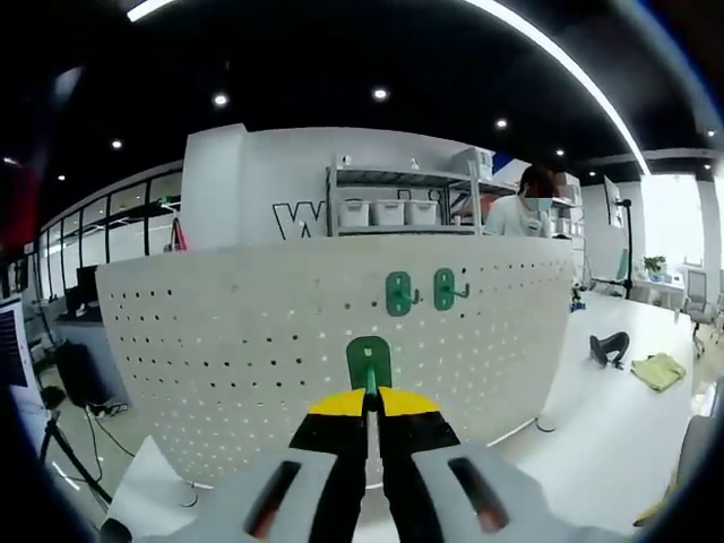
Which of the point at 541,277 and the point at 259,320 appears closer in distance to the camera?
the point at 259,320

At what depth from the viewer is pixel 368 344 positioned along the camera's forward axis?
13.1 centimetres

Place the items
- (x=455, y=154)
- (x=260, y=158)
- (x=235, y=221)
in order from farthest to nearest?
(x=455, y=154) → (x=260, y=158) → (x=235, y=221)

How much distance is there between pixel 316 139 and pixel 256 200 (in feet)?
3.222

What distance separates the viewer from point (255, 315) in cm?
20.2

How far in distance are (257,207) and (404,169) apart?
1.599m

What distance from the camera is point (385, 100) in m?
2.247

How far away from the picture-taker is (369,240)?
21.8 cm

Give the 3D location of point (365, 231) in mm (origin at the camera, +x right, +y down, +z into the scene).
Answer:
(-14, -409, 2121)

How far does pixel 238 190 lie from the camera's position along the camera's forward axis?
2.098 metres

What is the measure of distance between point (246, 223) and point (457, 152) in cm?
289.9

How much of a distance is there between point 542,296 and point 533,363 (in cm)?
11.6

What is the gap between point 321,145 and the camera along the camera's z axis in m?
2.429

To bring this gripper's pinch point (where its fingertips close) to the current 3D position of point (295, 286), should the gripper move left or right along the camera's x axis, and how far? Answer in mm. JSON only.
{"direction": "left", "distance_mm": 62}

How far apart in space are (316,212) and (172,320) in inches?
98.13

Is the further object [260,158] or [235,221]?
[260,158]

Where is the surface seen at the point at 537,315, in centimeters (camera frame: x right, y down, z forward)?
(25.8, 5.8, 29.3)

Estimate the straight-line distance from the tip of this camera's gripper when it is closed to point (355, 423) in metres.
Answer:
0.052

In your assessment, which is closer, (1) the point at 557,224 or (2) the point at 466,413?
(2) the point at 466,413

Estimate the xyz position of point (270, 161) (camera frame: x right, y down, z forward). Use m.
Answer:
(-1.082, -1.297, 2.303)

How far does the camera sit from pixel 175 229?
1.789 metres

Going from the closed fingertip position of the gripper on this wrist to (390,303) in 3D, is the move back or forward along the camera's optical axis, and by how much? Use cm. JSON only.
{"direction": "forward", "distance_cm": 10.6}

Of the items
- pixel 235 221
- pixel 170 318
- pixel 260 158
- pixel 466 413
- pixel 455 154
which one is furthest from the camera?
pixel 455 154

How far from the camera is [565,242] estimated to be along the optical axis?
296 mm

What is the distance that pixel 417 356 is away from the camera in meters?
0.247

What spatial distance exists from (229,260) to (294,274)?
2.51 inches

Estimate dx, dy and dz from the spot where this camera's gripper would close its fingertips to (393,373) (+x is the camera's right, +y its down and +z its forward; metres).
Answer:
(0.030, 0.054, 0.119)
